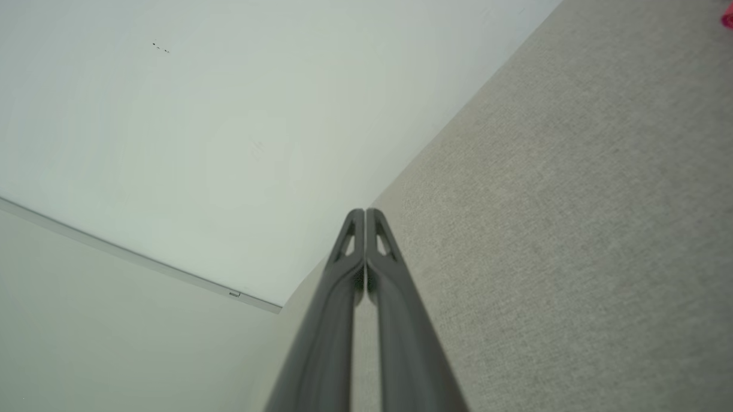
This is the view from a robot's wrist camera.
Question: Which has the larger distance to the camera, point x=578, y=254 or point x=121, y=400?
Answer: That would be point x=121, y=400.

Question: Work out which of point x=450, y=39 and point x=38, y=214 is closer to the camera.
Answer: That's point x=450, y=39.

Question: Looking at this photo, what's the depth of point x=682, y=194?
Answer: Its depth is about 15.1 centimeters.

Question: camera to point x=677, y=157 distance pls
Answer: Looks like 16.0 centimeters.

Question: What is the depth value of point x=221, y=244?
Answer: The depth is 93.7 centimeters.

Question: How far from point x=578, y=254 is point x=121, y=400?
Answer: They're about 111.7 centimeters apart.

